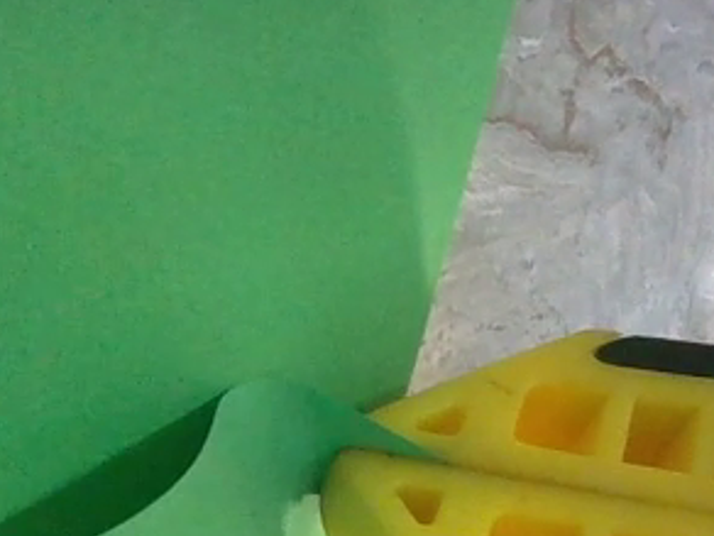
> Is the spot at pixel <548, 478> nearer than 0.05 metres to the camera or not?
nope
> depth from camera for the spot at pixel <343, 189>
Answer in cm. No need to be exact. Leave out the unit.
12
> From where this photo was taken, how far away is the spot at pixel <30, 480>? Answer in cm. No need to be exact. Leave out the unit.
9
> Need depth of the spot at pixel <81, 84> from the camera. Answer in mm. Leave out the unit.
81
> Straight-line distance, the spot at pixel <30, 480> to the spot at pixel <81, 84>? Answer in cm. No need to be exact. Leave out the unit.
4
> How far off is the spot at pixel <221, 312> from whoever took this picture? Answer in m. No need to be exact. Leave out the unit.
0.10
